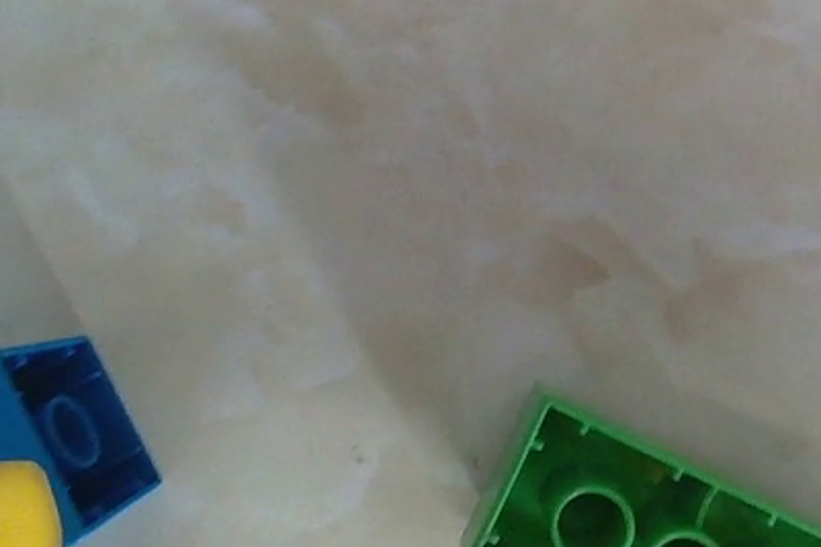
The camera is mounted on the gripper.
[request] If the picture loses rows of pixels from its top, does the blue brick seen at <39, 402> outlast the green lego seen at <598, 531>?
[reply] no
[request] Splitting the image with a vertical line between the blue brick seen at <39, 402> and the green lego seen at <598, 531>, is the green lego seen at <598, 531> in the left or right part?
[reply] right
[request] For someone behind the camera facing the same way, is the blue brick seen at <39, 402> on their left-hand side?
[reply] yes
